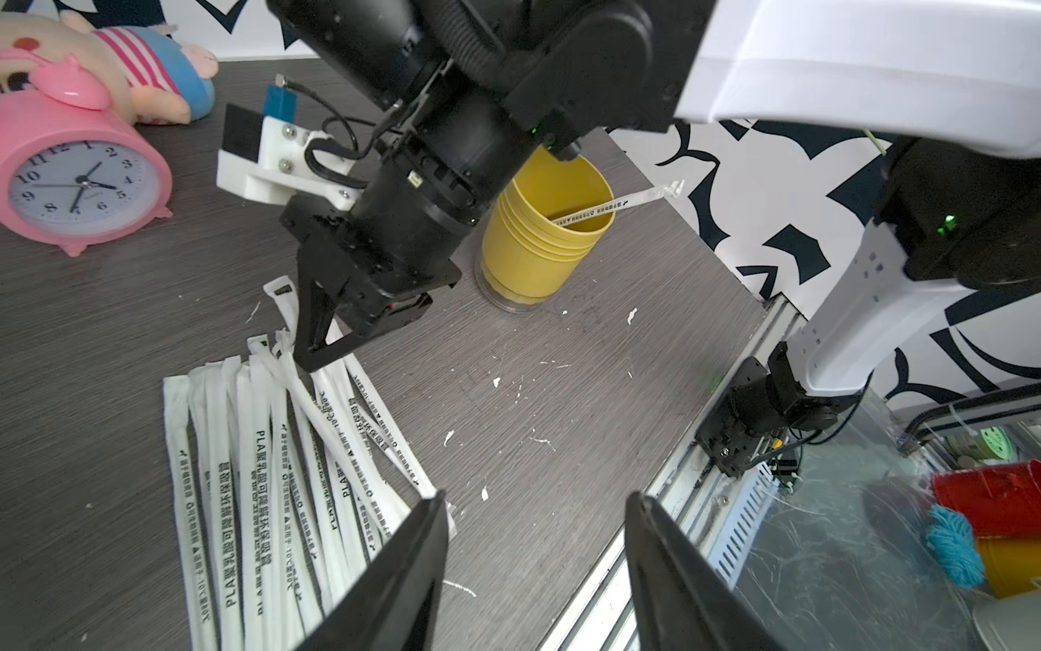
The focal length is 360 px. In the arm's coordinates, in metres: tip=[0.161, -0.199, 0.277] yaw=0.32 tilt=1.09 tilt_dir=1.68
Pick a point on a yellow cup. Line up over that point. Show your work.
Yellow cup: at (533, 251)
Where the gripper would land: (414, 552)
Gap right in the picture ≈ 0.063 m
Gap up in the picture ≈ 0.234 m
Picture right, in the arm's axes = (cos(yaw), sin(yaw)) = (cos(0.32), sin(0.32)) = (0.949, 0.315)
Picture up, in the arm's axes = (-sin(yaw), cos(yaw)) = (-0.315, 0.949)
Move = gap right × picture right + gap up × picture up = 0.063 × (0.949, 0.315) + 0.234 × (-0.315, 0.949) = (-0.014, 0.242) m
New position = tip + move = (0.161, -0.199) + (-0.014, 0.242) = (0.147, 0.043) m
Distance to move = √((-0.014)² + 0.242²) = 0.242 m
Lined up before moving (within 0.02 m)? 0.242 ≥ 0.02, so no
